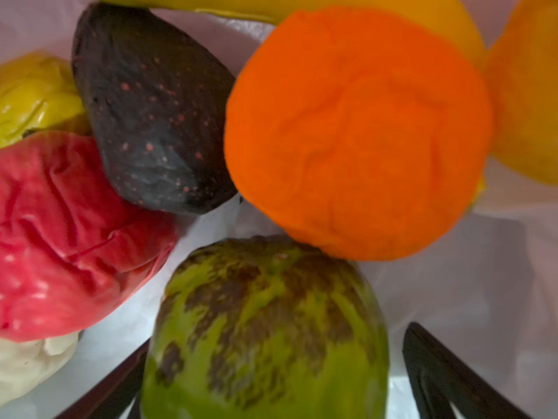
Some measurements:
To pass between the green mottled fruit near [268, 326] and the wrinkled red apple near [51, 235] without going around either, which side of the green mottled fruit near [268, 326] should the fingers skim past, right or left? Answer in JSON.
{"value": "left"}
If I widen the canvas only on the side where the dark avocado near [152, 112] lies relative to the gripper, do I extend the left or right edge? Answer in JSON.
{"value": "left"}
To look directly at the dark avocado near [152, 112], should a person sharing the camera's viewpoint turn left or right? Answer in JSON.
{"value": "left"}
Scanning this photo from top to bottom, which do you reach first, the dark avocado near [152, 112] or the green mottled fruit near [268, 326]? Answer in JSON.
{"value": "the dark avocado"}
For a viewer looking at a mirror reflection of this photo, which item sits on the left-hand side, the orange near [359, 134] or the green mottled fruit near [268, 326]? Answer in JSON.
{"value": "the orange"}
